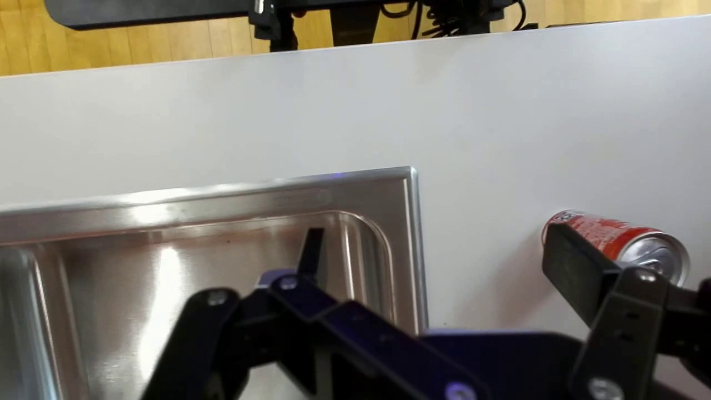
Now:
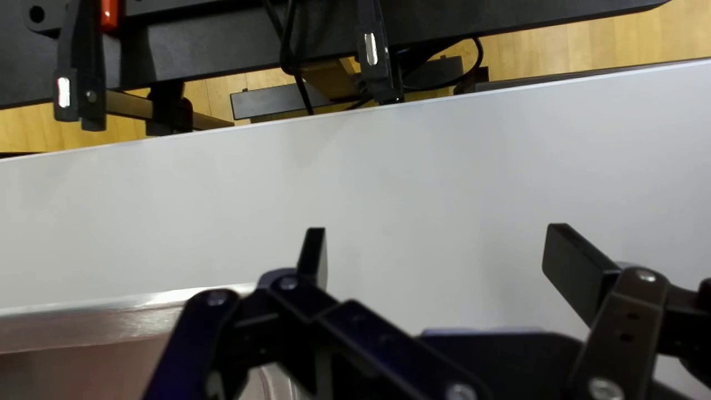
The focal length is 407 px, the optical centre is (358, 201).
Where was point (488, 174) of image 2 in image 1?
[564, 90]
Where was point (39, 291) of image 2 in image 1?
[199, 176]
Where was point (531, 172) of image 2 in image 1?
[594, 90]
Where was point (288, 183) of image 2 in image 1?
[416, 92]
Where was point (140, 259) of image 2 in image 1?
[291, 150]
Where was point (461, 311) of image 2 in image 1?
[539, 193]
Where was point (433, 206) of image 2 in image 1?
[524, 113]
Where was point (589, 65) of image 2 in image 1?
hidden
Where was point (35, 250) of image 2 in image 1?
[199, 141]
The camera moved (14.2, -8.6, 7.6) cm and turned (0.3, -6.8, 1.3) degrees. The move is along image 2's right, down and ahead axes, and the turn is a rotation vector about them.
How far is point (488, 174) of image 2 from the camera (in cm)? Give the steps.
In image 1: (564, 90)
Lens distortion: small
Corrected for the turn = (564, 90) rotated by (-0.3, 6.8, -1.3) degrees = (626, 79)
Shift in x = 626 - 488 = 138 px
Pixels from centre = 626 - 358 = 268 px
Depth = (focal length * move right - pixels from centre * move ahead) / shift = (407 * 14.2 - 268 * 7.6) / 138 = (5779.4 - 2036.8) / 138 = 3742.6 / 138 = 27.1 cm
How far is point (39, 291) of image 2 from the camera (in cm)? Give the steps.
In image 1: (199, 176)
Lens distortion: small
Corrected for the turn = (199, 176) rotated by (-0.3, 6.8, -1.3) degrees = (252, 182)
Shift in x = 252 - 39 = 213 px
Pixels from centre = 252 - 358 = -106 px
Depth = (focal length * move right - pixels from centre * move ahead) / shift = (407 * 14.2 - (-106) * 7.6) / 213 = (5779.4 - (-805.6)) / 213 = 6585 / 213 = 30.9 cm
